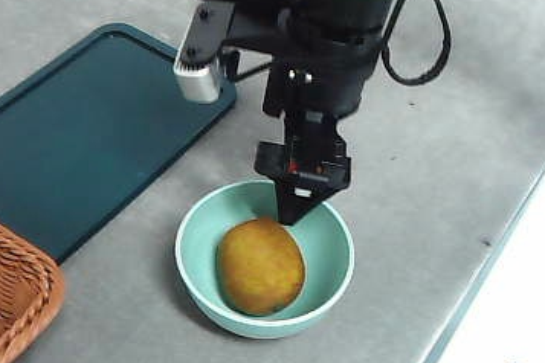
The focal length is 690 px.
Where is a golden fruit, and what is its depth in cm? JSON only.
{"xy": [260, 264], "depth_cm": 47.0}
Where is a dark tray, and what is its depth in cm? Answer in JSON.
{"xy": [75, 136], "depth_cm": 59.1}
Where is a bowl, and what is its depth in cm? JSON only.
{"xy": [328, 299], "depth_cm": 45.5}
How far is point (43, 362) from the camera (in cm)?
46.6
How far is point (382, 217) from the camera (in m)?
0.558
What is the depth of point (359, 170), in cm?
58.9
